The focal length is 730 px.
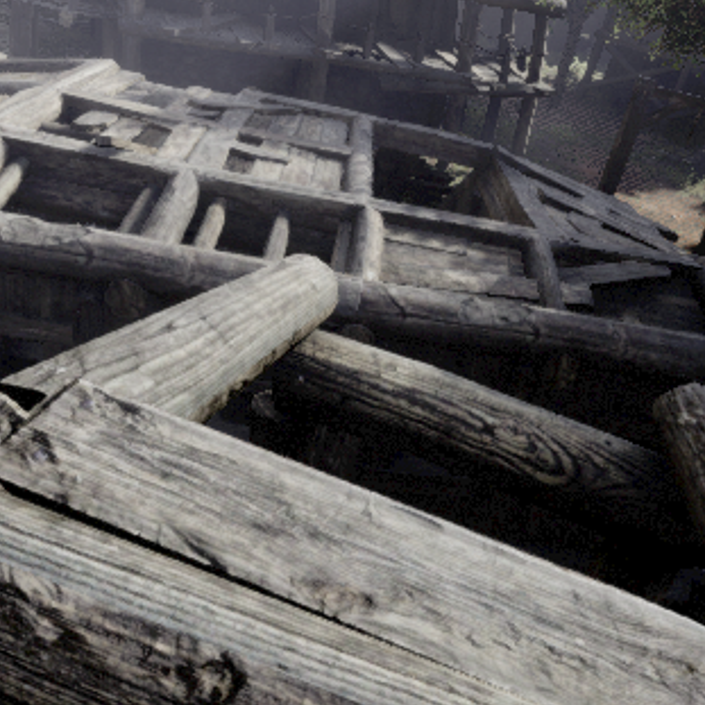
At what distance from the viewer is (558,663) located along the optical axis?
1.46 metres

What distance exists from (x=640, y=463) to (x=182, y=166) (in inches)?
273

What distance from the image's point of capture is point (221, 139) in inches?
405

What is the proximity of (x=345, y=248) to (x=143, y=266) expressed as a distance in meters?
2.48

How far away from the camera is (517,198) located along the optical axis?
34.7 ft

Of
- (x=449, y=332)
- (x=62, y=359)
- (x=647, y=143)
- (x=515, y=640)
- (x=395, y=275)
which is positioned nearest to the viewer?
(x=515, y=640)

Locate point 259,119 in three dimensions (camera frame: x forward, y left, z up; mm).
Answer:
(12063, 1467, 3762)

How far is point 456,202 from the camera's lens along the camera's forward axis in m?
16.0

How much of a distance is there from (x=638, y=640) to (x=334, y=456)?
6604mm

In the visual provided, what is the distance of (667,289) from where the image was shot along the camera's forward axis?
9016 millimetres

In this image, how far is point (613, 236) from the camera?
10.5 metres

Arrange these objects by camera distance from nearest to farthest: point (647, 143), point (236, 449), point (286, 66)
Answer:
point (236, 449), point (286, 66), point (647, 143)

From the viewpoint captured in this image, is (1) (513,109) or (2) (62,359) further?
(1) (513,109)

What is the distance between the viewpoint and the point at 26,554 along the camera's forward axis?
4.65 feet

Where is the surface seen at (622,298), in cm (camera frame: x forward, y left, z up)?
(870, -330, 65)

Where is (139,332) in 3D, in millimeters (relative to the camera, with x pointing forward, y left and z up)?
(2333, 664, 60)

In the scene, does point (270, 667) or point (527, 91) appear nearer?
point (270, 667)

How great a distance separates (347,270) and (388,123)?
5815 millimetres

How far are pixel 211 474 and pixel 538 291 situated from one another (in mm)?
7036

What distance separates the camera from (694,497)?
290 cm

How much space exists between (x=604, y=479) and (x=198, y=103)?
31.5ft

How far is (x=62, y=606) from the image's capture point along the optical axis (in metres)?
1.35

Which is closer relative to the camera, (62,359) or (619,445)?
(62,359)
